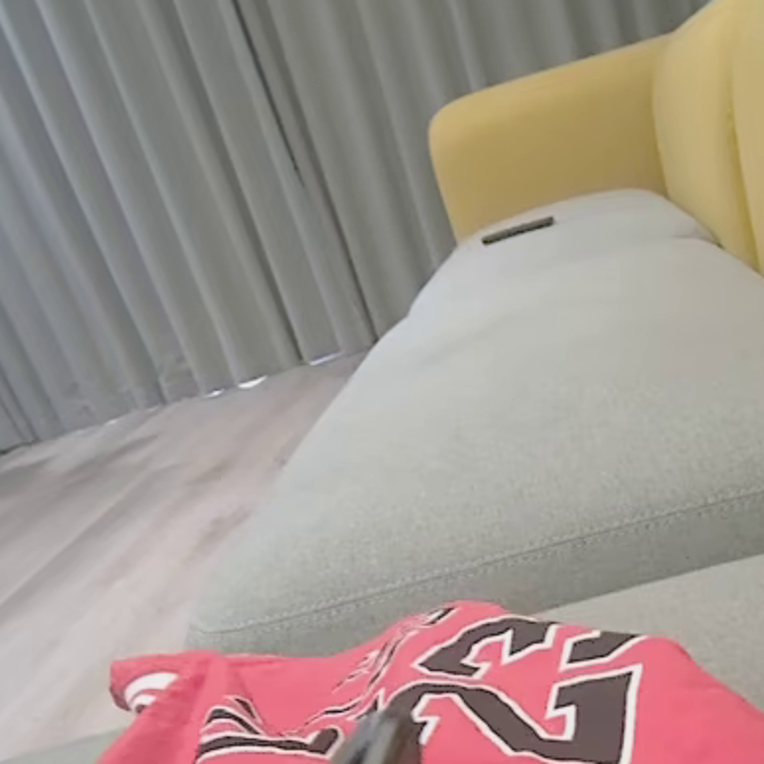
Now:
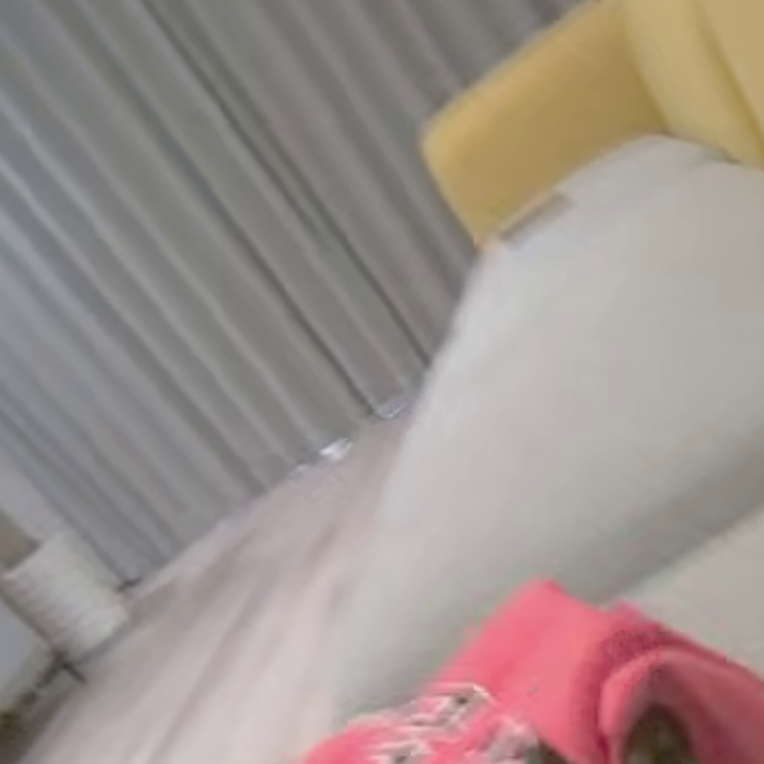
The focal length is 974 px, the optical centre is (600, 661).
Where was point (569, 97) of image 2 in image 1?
[583, 129]
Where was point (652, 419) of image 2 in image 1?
[580, 461]
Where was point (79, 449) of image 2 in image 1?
out of view
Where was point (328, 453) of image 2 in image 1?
[246, 386]
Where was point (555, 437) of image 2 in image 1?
[484, 448]
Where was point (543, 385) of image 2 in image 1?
[485, 396]
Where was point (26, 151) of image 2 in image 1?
out of view
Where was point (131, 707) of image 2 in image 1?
out of view
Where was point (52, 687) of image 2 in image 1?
out of view
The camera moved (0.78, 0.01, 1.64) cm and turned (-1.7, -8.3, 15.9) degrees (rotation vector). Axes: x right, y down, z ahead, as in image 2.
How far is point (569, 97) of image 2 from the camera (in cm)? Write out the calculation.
Match in image 1: (583, 129)
Lens distortion: small
Without the rotation = (583, 129) rotated by (1.7, 8.3, -15.9) degrees = (572, 99)
Disparity in x = 572 − 569 = 3 px, too small to triangulate
Estimated depth ≈ 252.4 cm
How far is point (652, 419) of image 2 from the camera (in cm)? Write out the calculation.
Match in image 1: (580, 461)
Lens distortion: small
Without the rotation = (580, 461) rotated by (1.7, 8.3, -15.9) degrees = (661, 424)
Disparity in x = 661 − 652 = 9 px, too small to triangulate
Estimated depth ≈ 63.5 cm
